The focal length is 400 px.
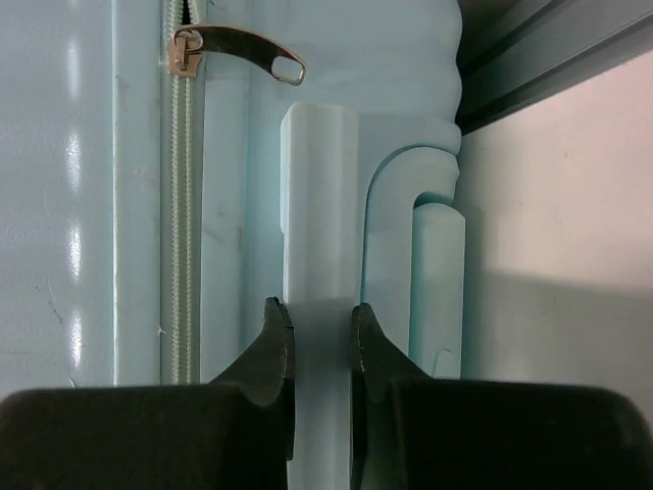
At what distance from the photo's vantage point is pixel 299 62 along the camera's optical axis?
6.14 inches

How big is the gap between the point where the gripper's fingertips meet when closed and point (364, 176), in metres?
0.054

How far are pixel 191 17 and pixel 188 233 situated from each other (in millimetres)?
76

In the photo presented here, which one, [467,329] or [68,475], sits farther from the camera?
[467,329]

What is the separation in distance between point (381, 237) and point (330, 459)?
81 mm

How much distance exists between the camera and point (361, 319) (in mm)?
120

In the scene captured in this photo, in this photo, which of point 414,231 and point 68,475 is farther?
point 414,231

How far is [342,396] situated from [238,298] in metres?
0.053

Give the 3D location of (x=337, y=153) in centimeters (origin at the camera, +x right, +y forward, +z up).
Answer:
(0.1, 13.4, 3.2)

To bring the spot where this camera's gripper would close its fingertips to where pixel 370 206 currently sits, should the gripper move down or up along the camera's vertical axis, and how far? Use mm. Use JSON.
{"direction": "up", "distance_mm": 39}

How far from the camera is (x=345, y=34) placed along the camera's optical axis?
0.536 ft

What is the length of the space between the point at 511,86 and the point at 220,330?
5.93 inches

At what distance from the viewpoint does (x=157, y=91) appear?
14.2 centimetres

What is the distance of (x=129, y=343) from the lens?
14.6 centimetres

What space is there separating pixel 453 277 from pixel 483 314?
0.85 inches

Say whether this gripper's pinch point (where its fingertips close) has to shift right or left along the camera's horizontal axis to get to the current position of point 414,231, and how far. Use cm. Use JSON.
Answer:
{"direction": "right", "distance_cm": 3.7}

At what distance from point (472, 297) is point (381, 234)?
56 millimetres

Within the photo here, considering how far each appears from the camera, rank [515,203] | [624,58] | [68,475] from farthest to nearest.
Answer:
[515,203]
[624,58]
[68,475]

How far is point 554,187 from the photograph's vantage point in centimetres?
13.7

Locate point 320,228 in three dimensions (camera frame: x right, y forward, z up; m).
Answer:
(-0.004, 0.132, 0.007)

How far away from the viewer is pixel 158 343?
14.8 cm

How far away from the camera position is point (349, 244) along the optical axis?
0.440 feet

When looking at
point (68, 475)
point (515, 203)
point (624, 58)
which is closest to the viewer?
point (68, 475)

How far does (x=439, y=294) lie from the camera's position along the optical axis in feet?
0.551

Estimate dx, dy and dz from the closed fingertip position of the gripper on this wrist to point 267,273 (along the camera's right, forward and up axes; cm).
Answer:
(-2.2, 0.4, 1.3)

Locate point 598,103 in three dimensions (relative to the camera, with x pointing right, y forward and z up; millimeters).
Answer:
(81, 121, 45)
